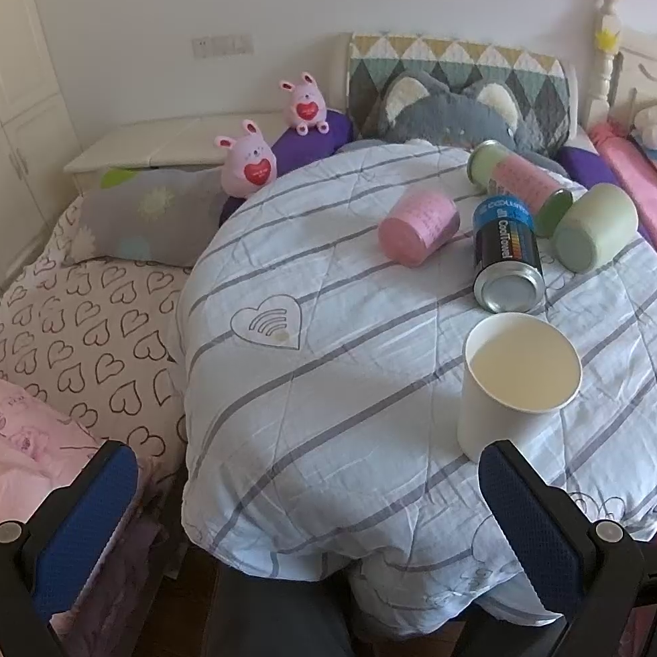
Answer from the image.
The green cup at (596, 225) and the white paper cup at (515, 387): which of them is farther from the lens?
the green cup

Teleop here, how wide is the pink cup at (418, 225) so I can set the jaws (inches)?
2.4 inches

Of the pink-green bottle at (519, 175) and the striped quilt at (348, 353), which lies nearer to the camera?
the striped quilt

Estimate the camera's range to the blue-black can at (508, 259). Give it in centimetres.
30.7 centimetres

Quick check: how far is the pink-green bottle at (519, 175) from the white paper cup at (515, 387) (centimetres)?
31.5 centimetres

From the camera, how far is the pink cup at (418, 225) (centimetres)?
36.5 centimetres

